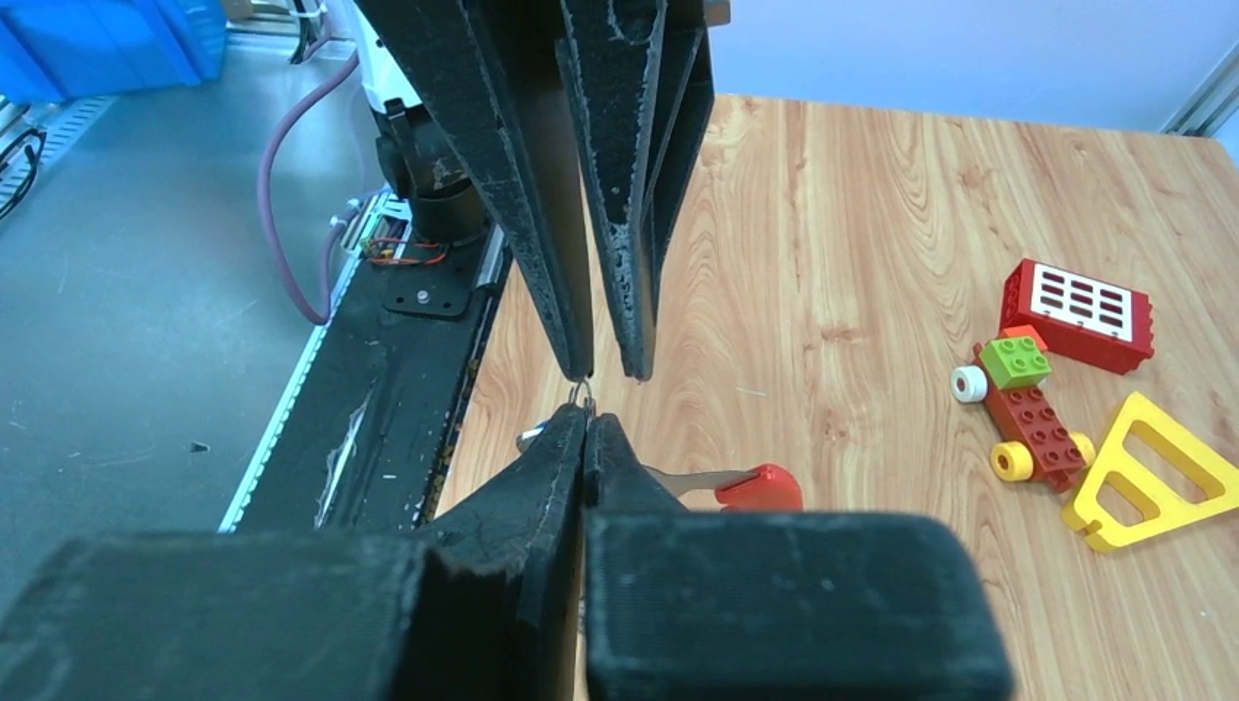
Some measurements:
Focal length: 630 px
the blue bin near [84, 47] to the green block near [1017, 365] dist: 91.7 cm
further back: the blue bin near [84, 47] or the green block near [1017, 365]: the blue bin
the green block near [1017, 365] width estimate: 4.0 cm
